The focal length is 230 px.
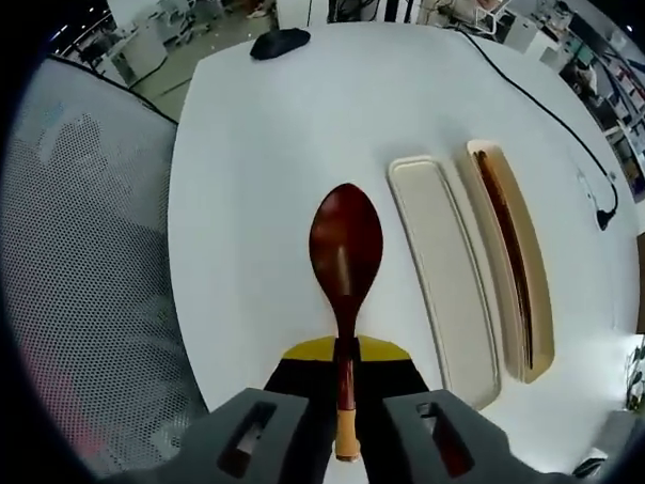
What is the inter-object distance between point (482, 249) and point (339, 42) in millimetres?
368

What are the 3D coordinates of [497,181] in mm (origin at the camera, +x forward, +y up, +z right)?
(167, 59, 170)

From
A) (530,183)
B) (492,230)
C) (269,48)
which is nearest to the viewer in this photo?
(492,230)

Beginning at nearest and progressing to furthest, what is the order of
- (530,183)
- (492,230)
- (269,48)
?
1. (492,230)
2. (530,183)
3. (269,48)

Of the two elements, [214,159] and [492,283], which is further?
[214,159]

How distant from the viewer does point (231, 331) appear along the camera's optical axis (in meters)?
0.16

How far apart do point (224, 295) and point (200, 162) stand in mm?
141

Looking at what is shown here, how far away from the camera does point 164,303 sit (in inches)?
7.56

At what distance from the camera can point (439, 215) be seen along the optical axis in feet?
0.57

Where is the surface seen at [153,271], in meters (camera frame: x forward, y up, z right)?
(0.193, -0.033, -0.185)

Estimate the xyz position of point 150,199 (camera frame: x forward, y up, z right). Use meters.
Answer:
(0.207, 0.048, -0.207)

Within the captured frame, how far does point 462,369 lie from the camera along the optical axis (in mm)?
137

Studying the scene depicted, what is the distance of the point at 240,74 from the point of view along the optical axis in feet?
0.81

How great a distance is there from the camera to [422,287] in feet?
0.53

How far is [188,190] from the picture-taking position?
0.20 metres

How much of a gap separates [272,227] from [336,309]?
9.2cm

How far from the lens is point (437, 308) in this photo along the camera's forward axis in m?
0.15

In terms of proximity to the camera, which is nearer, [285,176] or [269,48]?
[285,176]

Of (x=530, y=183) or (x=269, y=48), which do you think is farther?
(x=269, y=48)

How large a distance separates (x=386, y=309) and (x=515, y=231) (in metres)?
0.14

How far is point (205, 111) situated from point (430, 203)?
11.29 inches

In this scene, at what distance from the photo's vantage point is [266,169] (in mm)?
195

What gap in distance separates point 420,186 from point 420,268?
0.239ft
